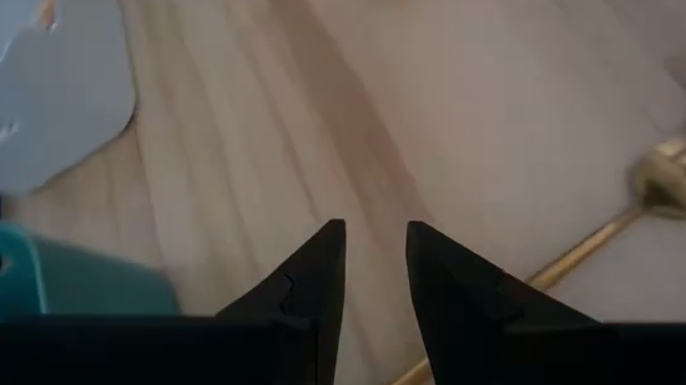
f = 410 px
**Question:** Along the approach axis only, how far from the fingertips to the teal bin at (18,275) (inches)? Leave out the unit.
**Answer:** 2.6

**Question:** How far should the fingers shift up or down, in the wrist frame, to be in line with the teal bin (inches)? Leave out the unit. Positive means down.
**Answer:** +2.2

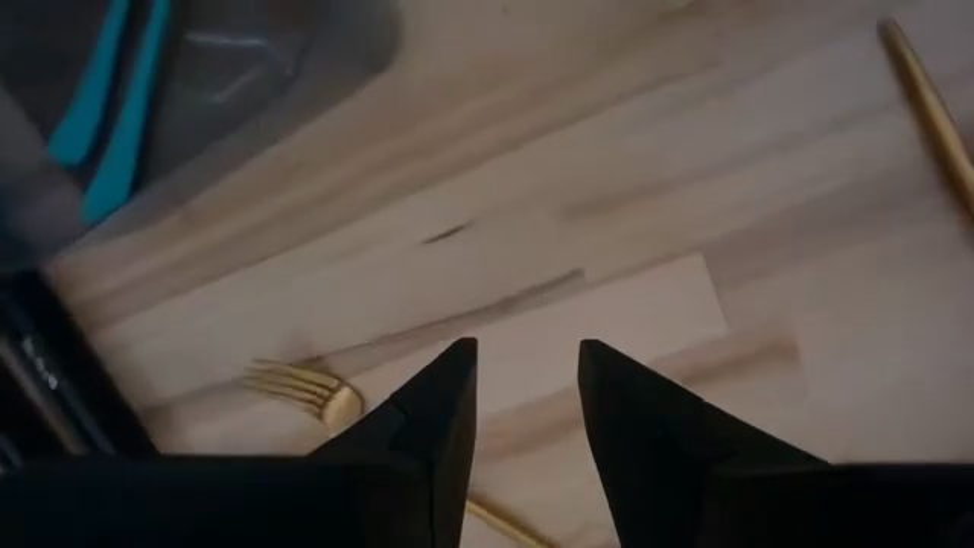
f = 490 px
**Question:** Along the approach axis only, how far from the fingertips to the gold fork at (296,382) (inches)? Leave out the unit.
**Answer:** 4.8

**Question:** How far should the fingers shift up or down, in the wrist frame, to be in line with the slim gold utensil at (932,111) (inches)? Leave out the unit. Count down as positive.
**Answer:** -2.0

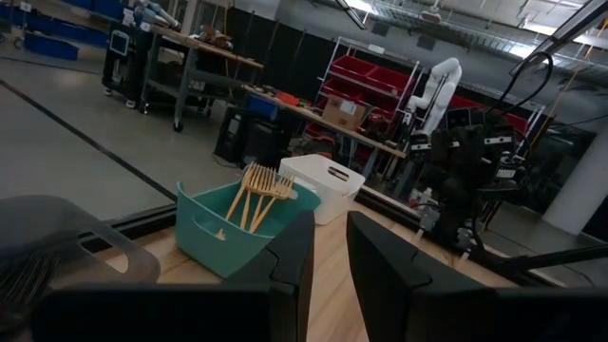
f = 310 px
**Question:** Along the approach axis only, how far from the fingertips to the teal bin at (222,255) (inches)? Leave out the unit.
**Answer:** 6.8

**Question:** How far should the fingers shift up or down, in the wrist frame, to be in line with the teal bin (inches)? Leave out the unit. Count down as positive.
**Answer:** +5.2

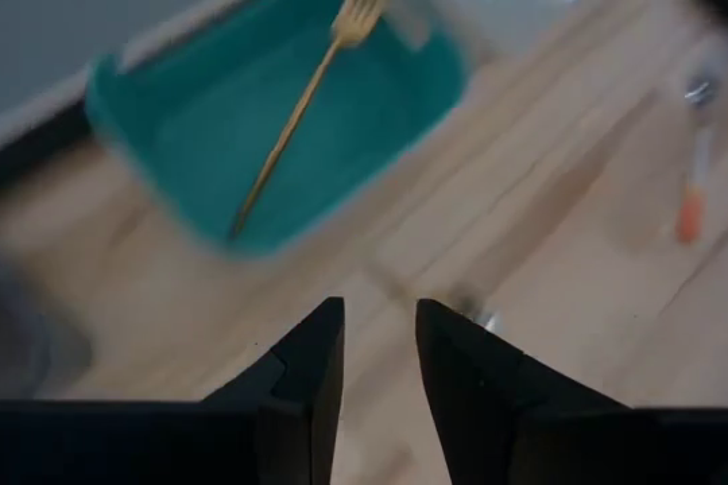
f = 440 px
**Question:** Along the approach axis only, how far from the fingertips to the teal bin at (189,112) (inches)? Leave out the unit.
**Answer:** 8.9

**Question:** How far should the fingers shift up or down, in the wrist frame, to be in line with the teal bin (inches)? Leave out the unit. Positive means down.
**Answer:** -1.6

